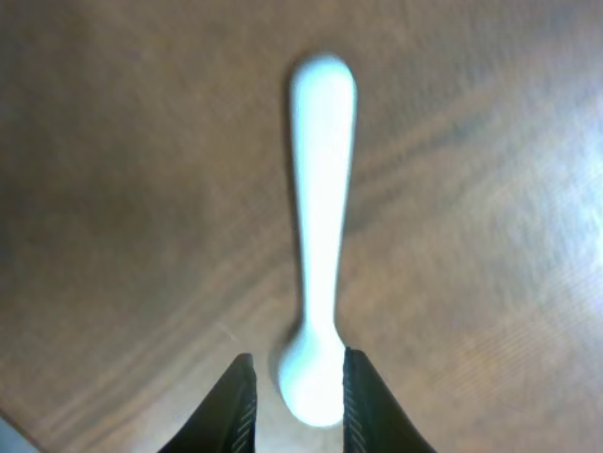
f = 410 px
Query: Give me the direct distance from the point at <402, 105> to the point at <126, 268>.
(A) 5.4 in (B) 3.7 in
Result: A
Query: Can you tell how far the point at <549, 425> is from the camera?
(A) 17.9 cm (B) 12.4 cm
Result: A
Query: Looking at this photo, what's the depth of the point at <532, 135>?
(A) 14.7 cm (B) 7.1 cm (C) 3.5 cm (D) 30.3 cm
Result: A
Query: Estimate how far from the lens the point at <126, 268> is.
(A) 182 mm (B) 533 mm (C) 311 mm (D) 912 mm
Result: A
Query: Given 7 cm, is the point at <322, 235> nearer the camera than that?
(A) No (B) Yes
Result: A
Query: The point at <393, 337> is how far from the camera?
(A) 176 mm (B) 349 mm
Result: A
